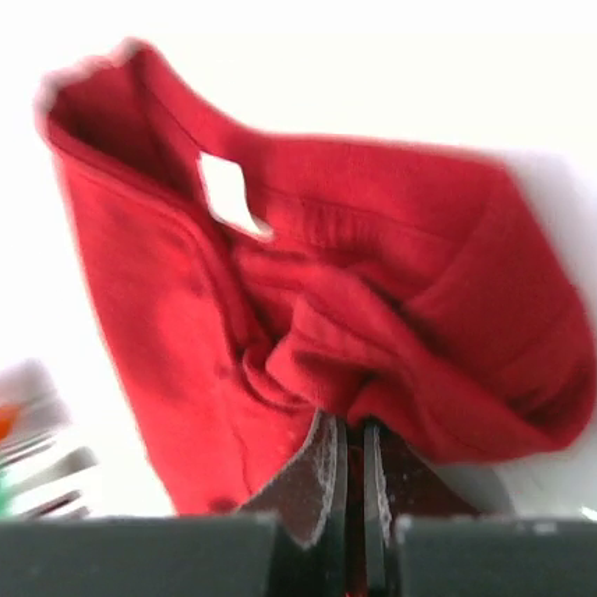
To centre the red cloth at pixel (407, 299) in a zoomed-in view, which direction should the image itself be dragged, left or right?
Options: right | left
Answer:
left
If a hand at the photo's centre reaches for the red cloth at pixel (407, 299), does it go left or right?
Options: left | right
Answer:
right
